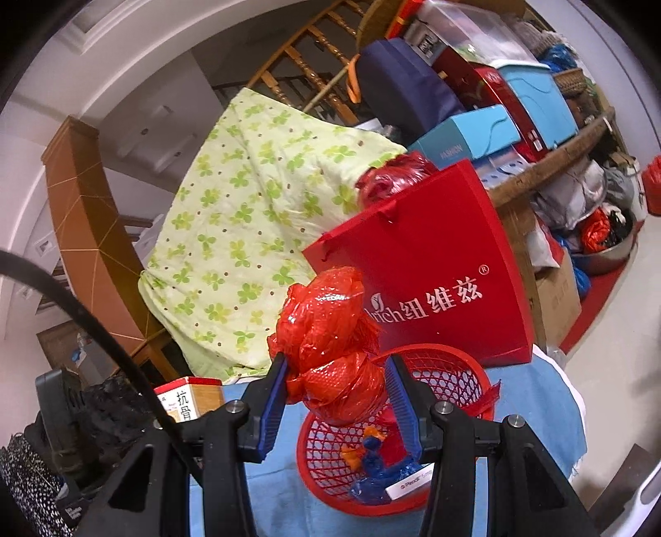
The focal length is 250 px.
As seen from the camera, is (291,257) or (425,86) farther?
(291,257)

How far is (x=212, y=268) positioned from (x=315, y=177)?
2.431 ft

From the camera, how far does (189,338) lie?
1196 mm

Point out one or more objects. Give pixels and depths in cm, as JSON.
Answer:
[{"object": "red paper gift bag", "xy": [438, 285], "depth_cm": 32.7}, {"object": "red basket", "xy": [462, 372], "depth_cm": 27.4}, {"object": "torn red strip", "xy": [489, 399], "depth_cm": 18.3}, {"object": "knotted red plastic bag", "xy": [331, 346], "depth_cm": 11.8}]

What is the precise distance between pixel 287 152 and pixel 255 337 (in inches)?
32.19

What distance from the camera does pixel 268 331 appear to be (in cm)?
114.4

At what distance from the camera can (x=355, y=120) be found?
122.4 cm

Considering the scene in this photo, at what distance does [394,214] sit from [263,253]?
38.96 inches

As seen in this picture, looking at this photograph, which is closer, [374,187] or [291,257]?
[374,187]

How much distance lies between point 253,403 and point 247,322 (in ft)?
3.824

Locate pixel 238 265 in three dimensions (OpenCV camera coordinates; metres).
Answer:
(-0.475, -0.126, 1.192)

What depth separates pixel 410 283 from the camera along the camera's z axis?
34.4 cm

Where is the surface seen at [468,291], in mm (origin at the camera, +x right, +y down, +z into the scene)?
(182, 1, 312)

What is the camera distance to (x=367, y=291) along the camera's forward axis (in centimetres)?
39.7

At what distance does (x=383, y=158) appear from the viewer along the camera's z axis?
0.627 meters

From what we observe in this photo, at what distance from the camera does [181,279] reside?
1175 mm

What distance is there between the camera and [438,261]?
30.9cm
